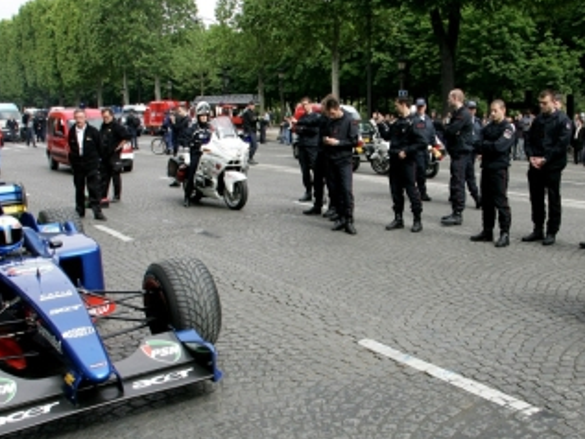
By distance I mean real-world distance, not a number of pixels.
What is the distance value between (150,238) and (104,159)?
10.7 ft

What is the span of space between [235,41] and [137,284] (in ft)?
167

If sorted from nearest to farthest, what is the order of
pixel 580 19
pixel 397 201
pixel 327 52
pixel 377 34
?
pixel 397 201 → pixel 580 19 → pixel 377 34 → pixel 327 52

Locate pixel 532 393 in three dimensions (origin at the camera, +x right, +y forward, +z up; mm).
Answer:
(1492, 4356, -1084)

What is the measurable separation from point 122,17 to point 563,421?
2818 inches

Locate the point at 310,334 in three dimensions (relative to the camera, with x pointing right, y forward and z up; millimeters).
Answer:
(151, 5743, -921)

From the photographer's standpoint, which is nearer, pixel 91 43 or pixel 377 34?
pixel 377 34

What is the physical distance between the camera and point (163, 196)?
1574 cm

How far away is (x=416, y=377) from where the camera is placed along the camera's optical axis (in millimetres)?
4715

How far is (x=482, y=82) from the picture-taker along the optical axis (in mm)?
38445

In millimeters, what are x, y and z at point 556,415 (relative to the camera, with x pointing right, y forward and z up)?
(1521, 4023, -1133)

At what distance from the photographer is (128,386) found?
4.06 m

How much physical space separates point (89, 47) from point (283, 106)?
2856cm

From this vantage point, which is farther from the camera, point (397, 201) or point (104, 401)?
point (397, 201)

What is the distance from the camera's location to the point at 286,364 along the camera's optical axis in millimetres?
5072

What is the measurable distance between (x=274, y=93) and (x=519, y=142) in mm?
38343

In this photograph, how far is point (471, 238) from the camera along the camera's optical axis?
9.71m

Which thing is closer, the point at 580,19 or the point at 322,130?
the point at 322,130

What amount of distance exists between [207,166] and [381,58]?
33908 millimetres

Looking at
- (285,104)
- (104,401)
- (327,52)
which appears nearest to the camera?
(104,401)

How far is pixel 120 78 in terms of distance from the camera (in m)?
79.7

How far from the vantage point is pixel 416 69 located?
143 feet

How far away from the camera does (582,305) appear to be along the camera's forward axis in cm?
636
